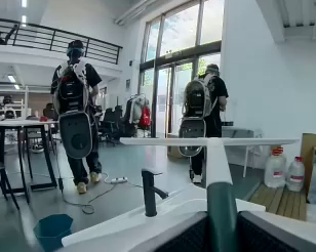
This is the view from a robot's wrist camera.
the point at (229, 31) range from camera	2.69 metres
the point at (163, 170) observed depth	2.36 metres
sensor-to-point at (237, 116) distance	2.59 metres
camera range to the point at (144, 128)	4.73 metres
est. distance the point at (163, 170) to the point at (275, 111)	2.09 metres
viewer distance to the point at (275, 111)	2.03 metres
